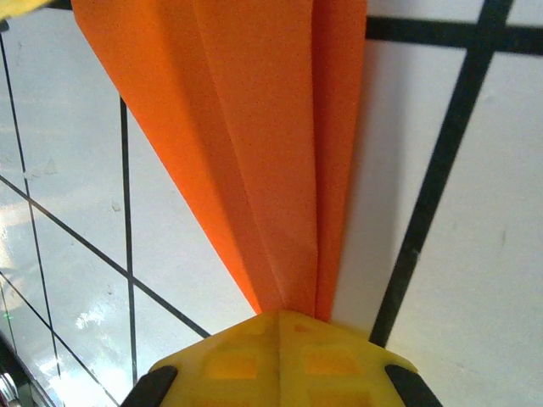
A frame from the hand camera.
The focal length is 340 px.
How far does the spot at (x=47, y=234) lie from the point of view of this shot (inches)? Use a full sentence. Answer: Along the camera's viewing axis, the spot at (x=47, y=234) is 7.4 in out.
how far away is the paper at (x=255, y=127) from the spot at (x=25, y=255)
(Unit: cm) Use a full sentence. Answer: The distance from the spot at (x=25, y=255) to the paper at (x=255, y=127) is 22.4 cm.
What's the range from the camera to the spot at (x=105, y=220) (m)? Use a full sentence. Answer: Seen from the camera, the spot at (x=105, y=220) lies at a depth of 0.142 m.
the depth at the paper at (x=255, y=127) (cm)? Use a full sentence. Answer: Relative to the camera, the paper at (x=255, y=127) sits at a depth of 7.7 cm.
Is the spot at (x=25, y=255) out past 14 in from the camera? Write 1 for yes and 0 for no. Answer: 0
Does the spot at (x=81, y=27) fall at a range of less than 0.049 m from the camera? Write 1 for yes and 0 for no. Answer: 0
